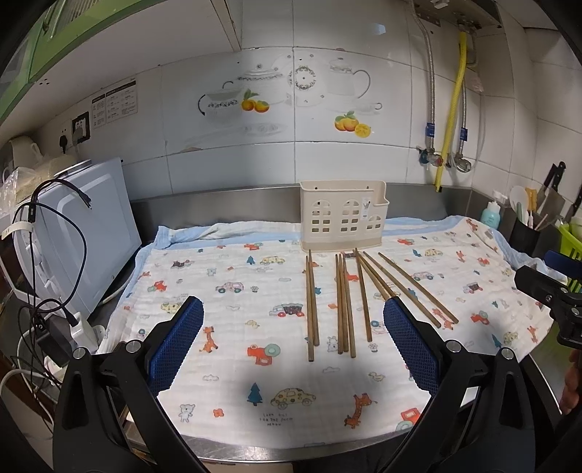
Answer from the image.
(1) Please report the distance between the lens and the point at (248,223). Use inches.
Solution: 21.6 in
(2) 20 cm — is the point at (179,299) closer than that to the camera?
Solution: no
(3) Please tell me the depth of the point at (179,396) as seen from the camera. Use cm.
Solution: 19.5 cm
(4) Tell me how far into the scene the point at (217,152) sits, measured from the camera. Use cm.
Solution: 50.3 cm
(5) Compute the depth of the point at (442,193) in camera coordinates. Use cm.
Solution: 59.9 cm
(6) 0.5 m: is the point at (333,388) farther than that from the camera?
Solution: no
